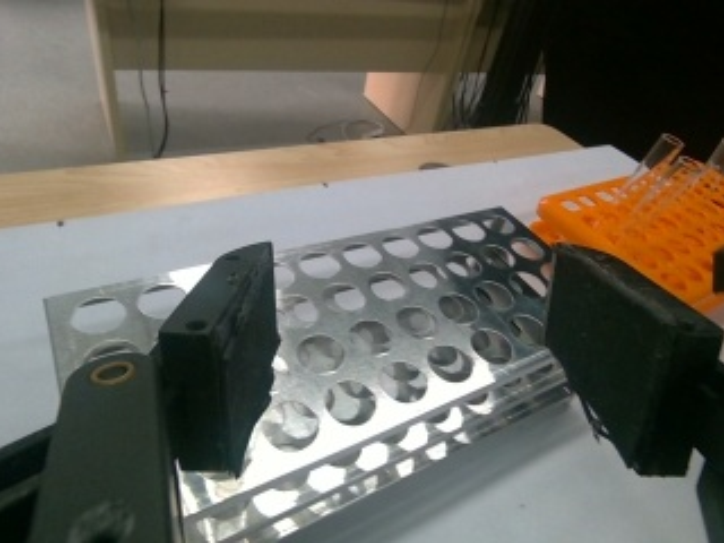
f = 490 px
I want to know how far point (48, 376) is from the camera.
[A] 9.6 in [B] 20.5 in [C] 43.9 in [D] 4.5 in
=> [A] 9.6 in
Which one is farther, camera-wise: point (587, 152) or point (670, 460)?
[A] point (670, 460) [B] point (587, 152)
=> [B] point (587, 152)
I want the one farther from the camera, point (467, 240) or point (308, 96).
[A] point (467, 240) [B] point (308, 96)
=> [B] point (308, 96)
